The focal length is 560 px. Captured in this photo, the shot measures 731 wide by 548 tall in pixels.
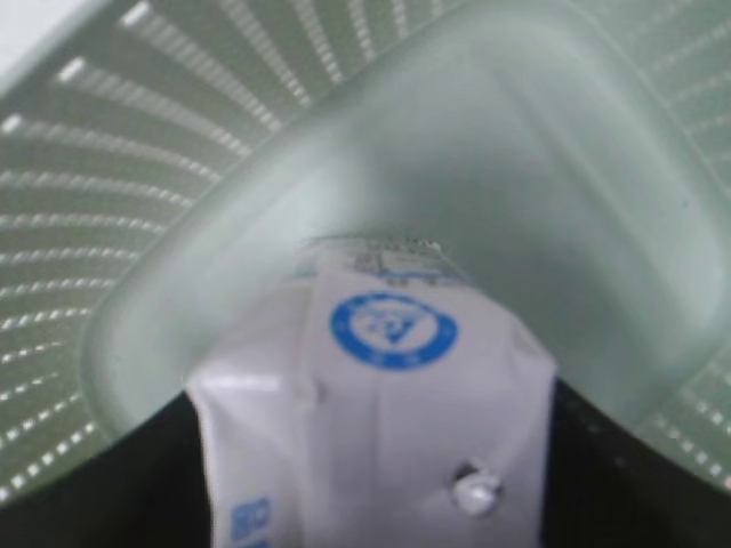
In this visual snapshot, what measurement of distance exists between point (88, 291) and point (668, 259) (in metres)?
0.160

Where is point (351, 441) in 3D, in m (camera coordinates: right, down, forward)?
(-0.002, 0.023, 0.070)

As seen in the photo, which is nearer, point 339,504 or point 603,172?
point 339,504

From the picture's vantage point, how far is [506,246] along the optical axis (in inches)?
6.38

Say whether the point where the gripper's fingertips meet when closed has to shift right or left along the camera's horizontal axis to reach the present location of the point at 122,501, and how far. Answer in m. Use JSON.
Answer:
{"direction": "left", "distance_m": 0.033}

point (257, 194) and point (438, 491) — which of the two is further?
point (257, 194)

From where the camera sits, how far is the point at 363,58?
0.476 ft

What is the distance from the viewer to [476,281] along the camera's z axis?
163mm

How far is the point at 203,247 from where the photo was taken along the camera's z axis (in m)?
0.161

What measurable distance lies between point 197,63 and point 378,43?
60 millimetres

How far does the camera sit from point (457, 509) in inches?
2.90

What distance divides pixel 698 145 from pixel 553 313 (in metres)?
0.060

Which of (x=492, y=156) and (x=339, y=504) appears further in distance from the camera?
(x=492, y=156)

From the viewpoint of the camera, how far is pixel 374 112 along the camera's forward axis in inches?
6.15

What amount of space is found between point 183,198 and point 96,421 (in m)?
0.072

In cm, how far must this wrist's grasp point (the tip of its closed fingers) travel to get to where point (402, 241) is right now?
5.4

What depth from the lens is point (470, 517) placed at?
2.91 inches

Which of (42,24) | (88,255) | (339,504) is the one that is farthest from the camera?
(42,24)

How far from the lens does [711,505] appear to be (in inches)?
2.76

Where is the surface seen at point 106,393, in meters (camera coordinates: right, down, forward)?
(-0.077, 0.040, 0.167)

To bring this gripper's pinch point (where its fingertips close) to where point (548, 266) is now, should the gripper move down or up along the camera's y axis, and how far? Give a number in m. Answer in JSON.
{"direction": "up", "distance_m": 0.030}

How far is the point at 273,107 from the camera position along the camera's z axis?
0.450 feet

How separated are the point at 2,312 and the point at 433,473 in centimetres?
10.1

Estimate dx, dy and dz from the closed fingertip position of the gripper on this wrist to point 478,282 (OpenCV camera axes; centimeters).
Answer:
(3.0, -2.5, 4.2)

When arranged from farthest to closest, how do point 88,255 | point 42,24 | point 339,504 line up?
1. point 42,24
2. point 88,255
3. point 339,504

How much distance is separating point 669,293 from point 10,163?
0.537ft

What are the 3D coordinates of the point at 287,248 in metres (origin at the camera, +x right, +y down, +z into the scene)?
(-0.024, -0.003, 0.162)
